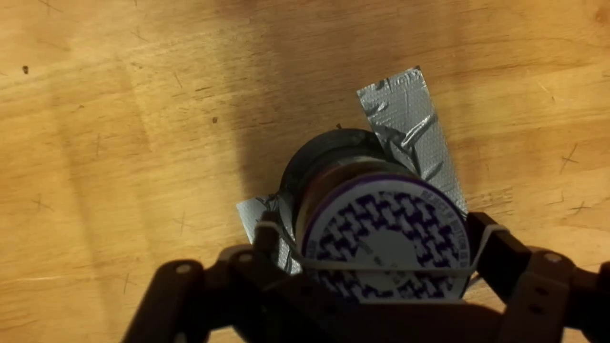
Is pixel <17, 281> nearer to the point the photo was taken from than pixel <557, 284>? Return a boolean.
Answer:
False
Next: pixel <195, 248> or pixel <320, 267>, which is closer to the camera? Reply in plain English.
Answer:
The closer one is pixel <320, 267>.
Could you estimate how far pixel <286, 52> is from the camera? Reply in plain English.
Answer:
About 250 millimetres.
